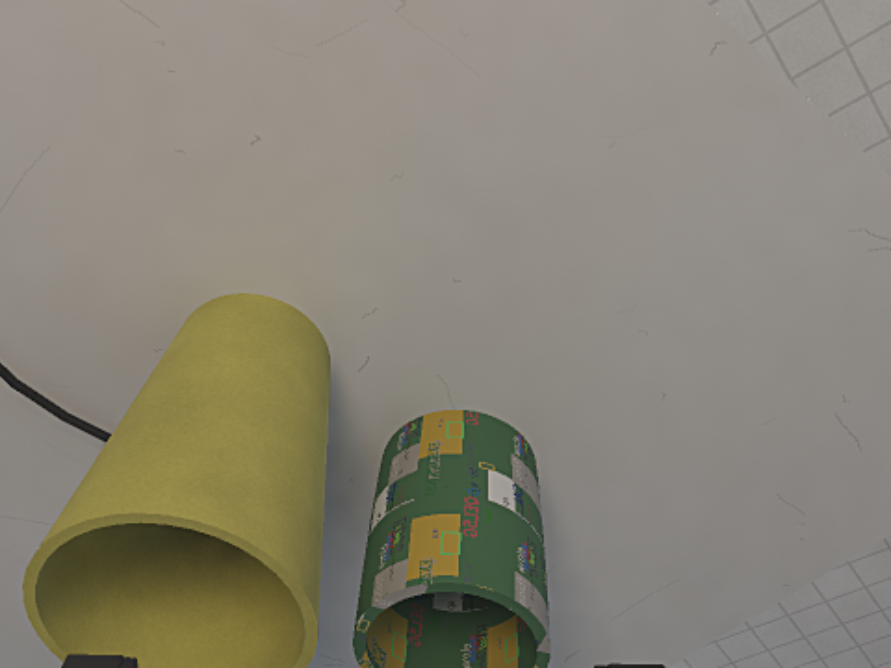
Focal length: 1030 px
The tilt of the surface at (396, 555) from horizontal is 90 deg.
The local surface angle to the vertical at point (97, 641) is 6 deg.
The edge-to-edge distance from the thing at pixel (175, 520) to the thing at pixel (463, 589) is 2.0 cm.
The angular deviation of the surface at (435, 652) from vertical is 0 deg.
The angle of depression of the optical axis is 55 deg.
